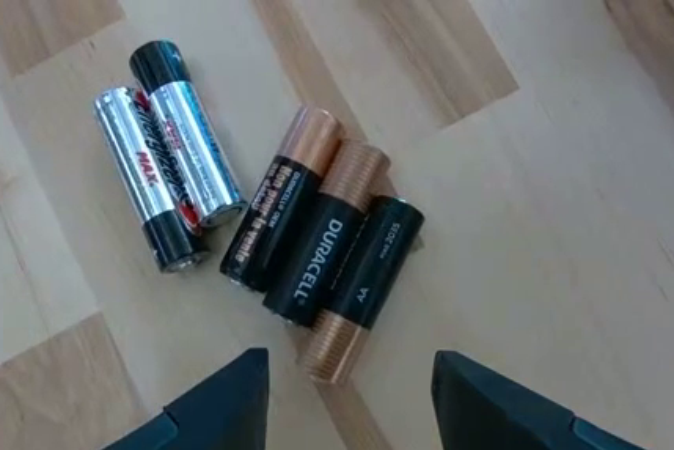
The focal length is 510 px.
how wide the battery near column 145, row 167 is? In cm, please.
~1.3 cm
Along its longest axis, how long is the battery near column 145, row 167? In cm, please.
~5.0 cm
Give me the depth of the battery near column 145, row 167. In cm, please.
~12.9 cm
